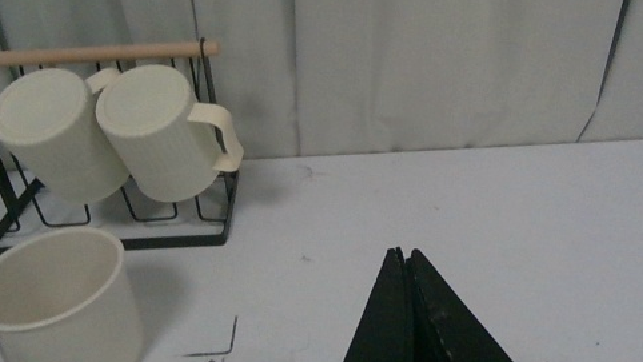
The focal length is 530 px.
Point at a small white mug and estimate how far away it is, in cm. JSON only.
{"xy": [40, 116], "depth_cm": 40.6}
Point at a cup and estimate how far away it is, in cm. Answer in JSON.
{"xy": [64, 357], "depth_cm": 33.3}
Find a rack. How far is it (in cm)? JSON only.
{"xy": [186, 54], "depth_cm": 47.3}
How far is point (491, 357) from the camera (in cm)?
7.0
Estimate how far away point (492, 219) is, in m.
0.54
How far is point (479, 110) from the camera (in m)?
0.61
